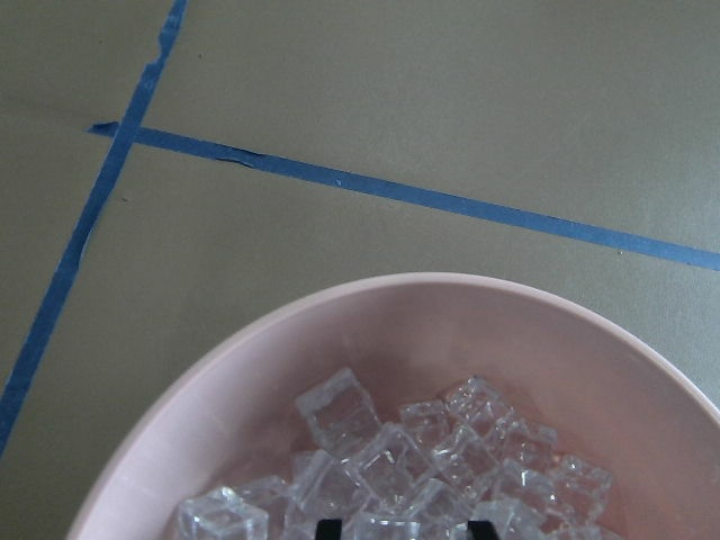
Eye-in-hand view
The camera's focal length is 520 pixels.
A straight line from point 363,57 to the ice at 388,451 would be 22 cm long.
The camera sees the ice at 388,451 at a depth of 20 cm.
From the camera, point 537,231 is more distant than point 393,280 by 12 cm.
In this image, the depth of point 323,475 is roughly 19 cm.
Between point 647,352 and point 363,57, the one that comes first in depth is point 647,352.
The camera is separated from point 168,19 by 30 cm.
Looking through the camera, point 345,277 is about 26 cm away.
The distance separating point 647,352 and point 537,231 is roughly 13 cm.
